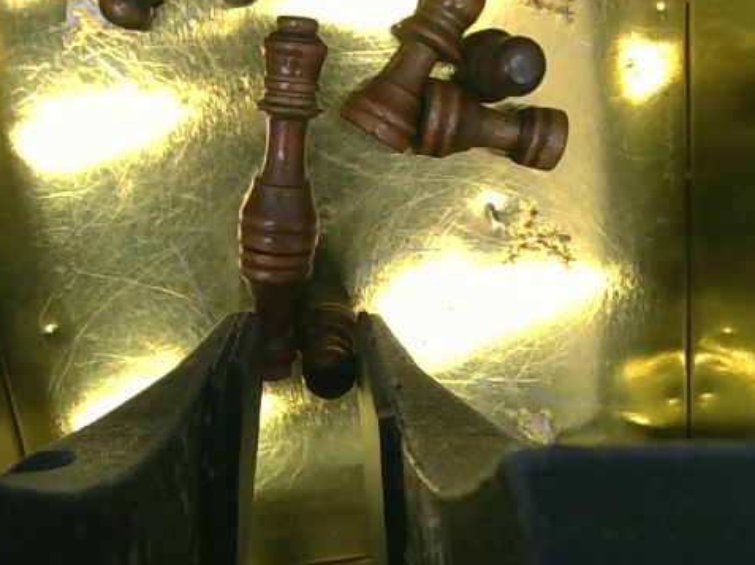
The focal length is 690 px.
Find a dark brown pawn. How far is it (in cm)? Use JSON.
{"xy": [380, 108], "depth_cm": 13.9}
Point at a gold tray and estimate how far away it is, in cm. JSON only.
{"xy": [32, 140], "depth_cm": 15.5}
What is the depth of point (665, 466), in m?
0.033
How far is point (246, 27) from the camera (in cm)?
15.4
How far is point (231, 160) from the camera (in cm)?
16.0
